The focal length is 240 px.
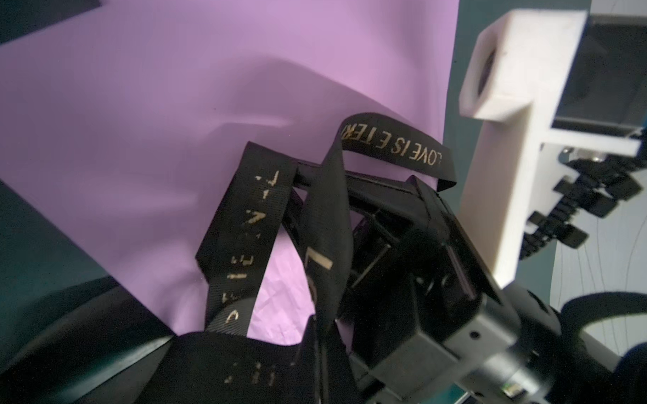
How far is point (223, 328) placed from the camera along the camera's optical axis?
0.129 metres

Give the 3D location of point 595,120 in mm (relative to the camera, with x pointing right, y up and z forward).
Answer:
(77, 22, 68)

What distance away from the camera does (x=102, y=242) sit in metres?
0.101

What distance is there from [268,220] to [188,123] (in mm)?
54

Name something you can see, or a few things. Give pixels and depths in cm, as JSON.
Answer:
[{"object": "black ribbon", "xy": [241, 233], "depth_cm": 11.7}]

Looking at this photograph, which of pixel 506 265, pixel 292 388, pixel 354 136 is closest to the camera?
pixel 292 388

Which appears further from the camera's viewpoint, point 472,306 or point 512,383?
point 512,383

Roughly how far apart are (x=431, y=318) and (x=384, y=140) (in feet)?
0.309

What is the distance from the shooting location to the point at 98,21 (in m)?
0.082

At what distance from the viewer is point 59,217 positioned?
0.090 m

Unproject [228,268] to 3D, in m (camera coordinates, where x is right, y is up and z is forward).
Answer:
(-0.049, -0.032, 0.122)

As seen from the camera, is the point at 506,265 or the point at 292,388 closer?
the point at 292,388

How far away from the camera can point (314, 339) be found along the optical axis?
0.082 m

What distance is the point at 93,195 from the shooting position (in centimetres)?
9.4

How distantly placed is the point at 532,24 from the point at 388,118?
72 mm

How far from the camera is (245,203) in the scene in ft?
0.371

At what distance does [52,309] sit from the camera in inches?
4.05

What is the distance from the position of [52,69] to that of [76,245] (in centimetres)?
6.6
